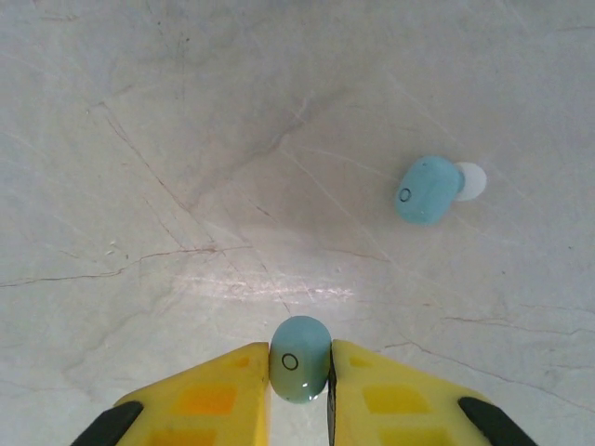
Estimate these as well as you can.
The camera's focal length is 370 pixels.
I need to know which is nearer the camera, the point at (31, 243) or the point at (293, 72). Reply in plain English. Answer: Should be the point at (293, 72).
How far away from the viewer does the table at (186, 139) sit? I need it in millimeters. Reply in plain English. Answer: It's 116 millimeters away.
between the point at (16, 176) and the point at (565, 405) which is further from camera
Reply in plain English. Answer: The point at (565, 405).
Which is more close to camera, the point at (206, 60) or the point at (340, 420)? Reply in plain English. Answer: The point at (340, 420) is in front.
